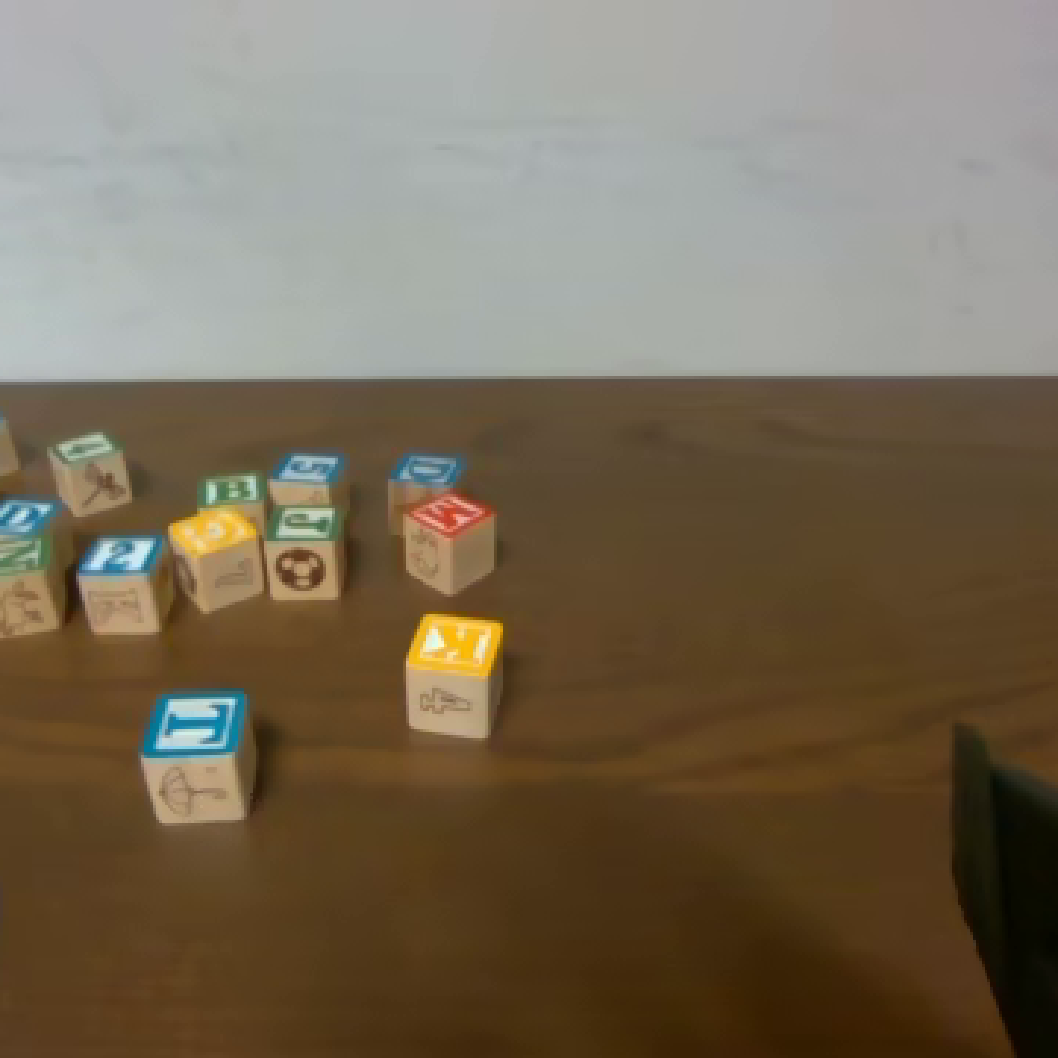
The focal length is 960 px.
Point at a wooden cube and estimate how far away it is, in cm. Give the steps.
Position in the image: (198, 739)
Edge pixels: (198, 692), (198, 821)
Apparent span = 821 - 692 = 129 px
True span ~ 4.1 cm
Depth = focal length * true span / apparent span = 960 * 4.1 / 129 = 30.5 cm
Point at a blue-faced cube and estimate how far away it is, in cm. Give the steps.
Position in the image: (124, 583)
Edge pixels: (127, 536), (127, 633)
Apparent span = 633 - 536 = 97 px
True span ~ 4.0 cm
Depth = focal length * true span / apparent span = 960 * 4.0 / 97 = 39.6 cm
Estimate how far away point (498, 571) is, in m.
0.430
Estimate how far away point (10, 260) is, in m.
0.581
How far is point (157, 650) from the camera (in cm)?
38.5
